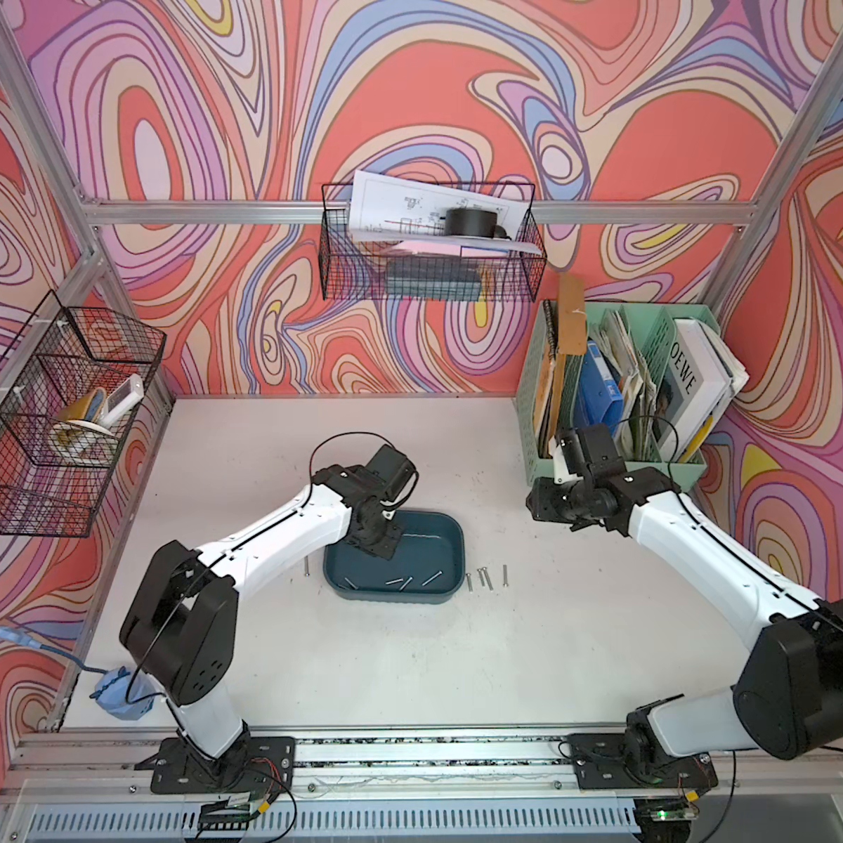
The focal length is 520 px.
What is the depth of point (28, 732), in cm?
79.2
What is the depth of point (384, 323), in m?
1.12
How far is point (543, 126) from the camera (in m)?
0.83
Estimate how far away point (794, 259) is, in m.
0.85
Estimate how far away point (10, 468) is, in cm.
71.6
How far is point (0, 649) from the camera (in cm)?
74.0
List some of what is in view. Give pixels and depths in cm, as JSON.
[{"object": "white paper sheets in basket", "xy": [396, 216], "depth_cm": 88.2}, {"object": "white tube in left basket", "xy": [131, 390], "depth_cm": 75.9}, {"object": "aluminium rear cross bar", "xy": [698, 209], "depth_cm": 93.2}, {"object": "aluminium base rail", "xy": [53, 780], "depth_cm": 74.4}, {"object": "brown cardboard folder", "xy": [572, 307], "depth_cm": 89.1}, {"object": "white book in organizer", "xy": [704, 379], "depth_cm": 88.9}]
